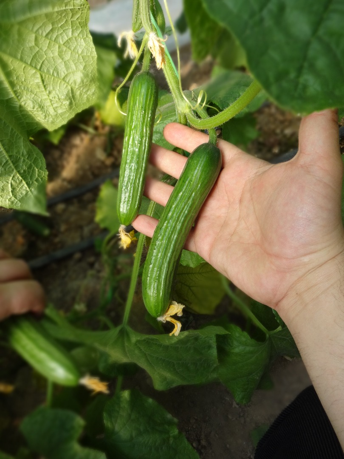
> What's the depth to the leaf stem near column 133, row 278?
0.520 m
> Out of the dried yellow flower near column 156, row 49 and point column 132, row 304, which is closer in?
the dried yellow flower near column 156, row 49
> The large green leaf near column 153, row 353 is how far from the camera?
0.489 m
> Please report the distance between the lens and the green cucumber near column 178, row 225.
0.476 m
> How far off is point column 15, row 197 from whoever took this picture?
0.494 m
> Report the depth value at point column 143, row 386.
0.499 m
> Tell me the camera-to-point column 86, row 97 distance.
0.491 m
